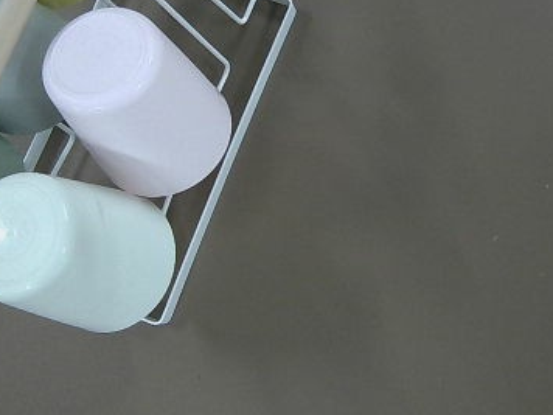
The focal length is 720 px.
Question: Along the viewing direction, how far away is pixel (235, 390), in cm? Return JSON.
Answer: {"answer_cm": 46.0}

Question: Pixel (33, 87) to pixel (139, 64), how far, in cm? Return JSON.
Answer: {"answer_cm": 8.5}

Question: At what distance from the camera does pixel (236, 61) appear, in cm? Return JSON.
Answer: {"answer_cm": 48.9}

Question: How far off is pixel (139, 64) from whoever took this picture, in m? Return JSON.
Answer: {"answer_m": 0.328}

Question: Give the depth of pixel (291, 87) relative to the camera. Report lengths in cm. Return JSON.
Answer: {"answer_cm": 48.0}

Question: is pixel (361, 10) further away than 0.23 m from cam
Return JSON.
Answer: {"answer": true}

